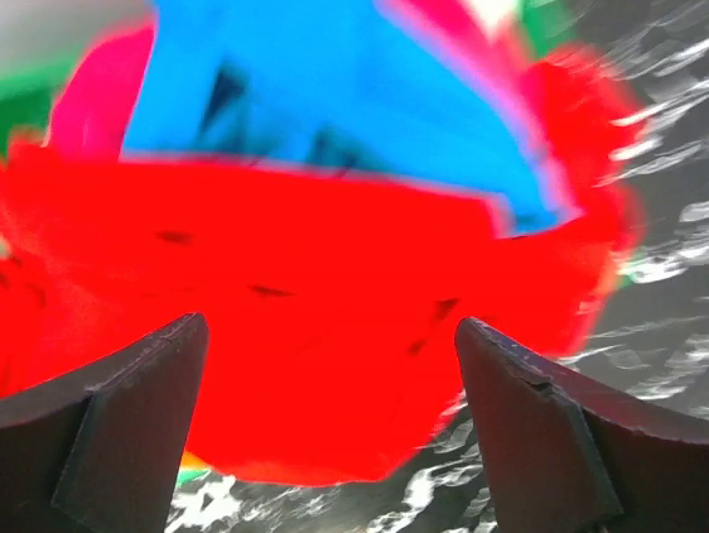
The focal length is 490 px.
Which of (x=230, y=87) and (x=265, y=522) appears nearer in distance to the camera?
(x=230, y=87)

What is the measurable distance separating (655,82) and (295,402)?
0.419 metres

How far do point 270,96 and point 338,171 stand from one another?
4.0cm

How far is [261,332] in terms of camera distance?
217mm

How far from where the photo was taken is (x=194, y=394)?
0.143m

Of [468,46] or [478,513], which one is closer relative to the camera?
[468,46]

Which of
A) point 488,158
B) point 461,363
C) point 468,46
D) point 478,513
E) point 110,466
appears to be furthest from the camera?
point 478,513

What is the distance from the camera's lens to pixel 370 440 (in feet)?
0.779

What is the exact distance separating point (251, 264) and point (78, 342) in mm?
86

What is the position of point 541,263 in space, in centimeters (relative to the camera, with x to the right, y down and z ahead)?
(9.6, -0.2, 25.6)

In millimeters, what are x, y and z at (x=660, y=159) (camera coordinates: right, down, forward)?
(266, -93, 433)

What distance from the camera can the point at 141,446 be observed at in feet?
0.341

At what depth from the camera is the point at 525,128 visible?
0.237 m

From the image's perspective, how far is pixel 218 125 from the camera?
19.6cm

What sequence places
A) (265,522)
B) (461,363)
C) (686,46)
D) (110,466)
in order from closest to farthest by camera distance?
1. (110,466)
2. (461,363)
3. (265,522)
4. (686,46)

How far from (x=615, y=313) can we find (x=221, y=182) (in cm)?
36.2

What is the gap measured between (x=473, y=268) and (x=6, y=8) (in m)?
0.267

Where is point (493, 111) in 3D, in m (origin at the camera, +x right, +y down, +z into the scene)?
(0.064, -0.071, 0.227)

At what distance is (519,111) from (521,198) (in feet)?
0.170

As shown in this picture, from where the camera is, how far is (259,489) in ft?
1.143

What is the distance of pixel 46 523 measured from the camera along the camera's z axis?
70mm

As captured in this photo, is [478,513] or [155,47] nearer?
[155,47]

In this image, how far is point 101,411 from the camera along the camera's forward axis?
0.086m
